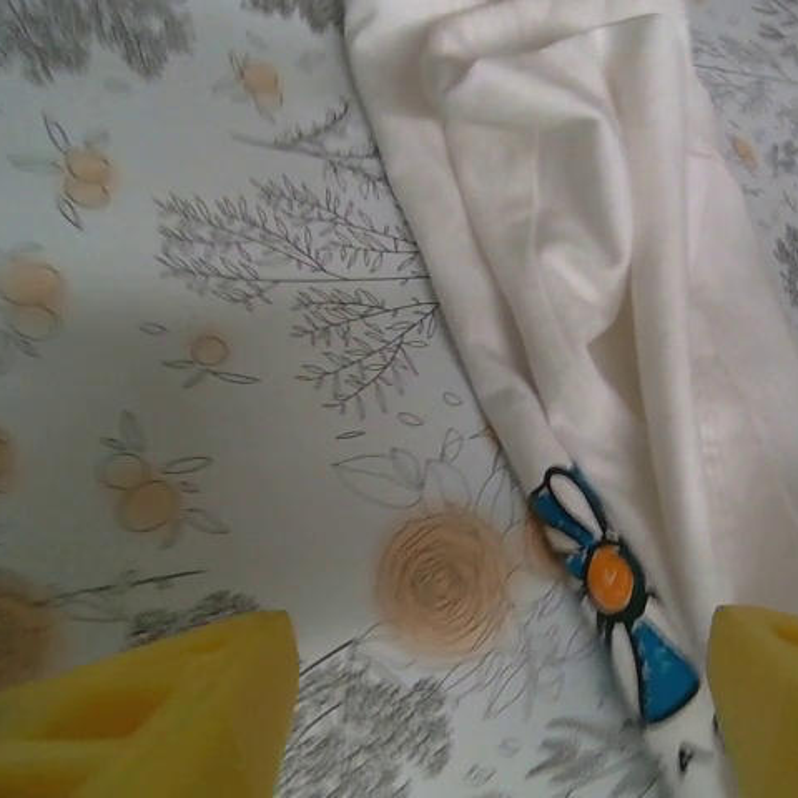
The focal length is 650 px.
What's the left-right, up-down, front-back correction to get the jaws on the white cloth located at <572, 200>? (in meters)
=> right by 0.023 / up by 0.040 / forward by 0.135
